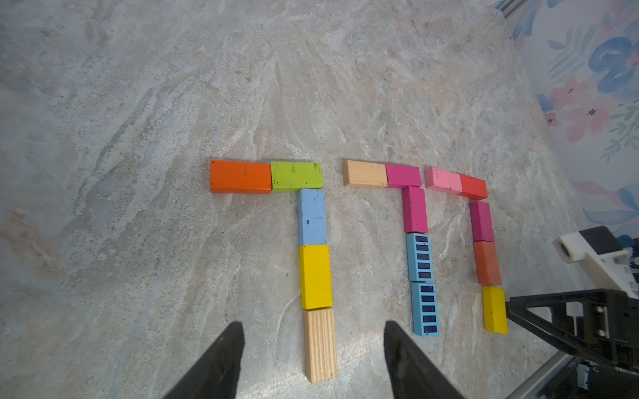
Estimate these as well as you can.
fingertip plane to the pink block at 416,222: 20cm.
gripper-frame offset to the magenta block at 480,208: 27cm right, then 8cm down, then 25cm forward.
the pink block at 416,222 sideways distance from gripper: 14cm right.
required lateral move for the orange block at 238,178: Left.
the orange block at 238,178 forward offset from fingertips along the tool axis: 16cm.
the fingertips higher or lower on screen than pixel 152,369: Higher.
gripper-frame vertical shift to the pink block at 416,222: 7cm down.
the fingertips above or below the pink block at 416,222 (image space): Below.
